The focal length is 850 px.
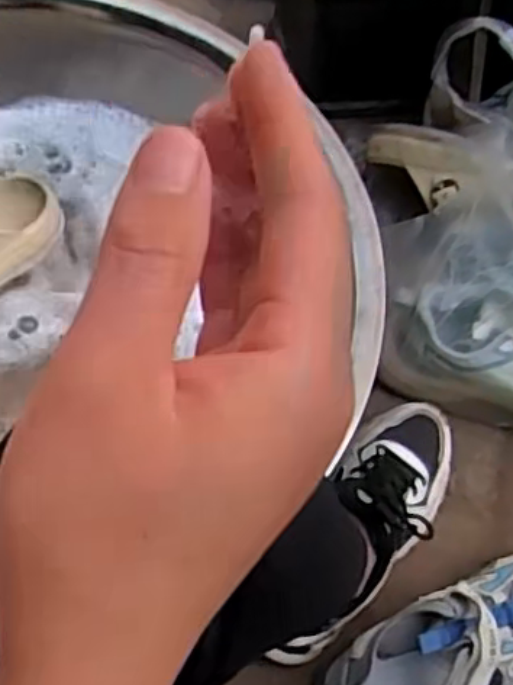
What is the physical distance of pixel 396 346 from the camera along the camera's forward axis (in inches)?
30.87

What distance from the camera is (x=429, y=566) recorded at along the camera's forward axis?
75.6 cm

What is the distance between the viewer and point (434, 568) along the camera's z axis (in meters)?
0.755

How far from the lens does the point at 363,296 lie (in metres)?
0.693

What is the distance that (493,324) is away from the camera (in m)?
0.764

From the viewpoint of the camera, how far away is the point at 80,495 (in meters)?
0.164

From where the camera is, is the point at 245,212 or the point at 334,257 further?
the point at 245,212

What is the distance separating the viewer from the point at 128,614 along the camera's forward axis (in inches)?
6.73

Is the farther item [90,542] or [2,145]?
[2,145]

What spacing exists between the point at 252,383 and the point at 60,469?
4.2cm

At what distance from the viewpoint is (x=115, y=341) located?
0.171m

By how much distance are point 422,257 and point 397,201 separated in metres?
0.189

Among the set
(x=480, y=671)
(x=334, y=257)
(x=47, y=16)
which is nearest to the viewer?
(x=334, y=257)

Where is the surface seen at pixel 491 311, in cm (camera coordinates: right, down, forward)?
(20.9, -2.7, 76.2)

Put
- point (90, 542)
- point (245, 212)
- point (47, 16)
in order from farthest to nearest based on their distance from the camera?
point (47, 16) → point (245, 212) → point (90, 542)

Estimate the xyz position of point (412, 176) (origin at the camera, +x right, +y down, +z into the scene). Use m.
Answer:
(0.154, -0.164, 0.853)

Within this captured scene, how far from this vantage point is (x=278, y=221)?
0.631 feet

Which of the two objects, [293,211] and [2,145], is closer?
[293,211]

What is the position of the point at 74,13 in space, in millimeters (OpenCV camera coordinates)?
(-174, -314, 829)

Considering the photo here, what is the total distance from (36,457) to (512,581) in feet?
2.036

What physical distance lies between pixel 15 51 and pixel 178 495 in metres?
0.790

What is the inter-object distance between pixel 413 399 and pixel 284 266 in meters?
0.640

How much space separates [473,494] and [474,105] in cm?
36.7
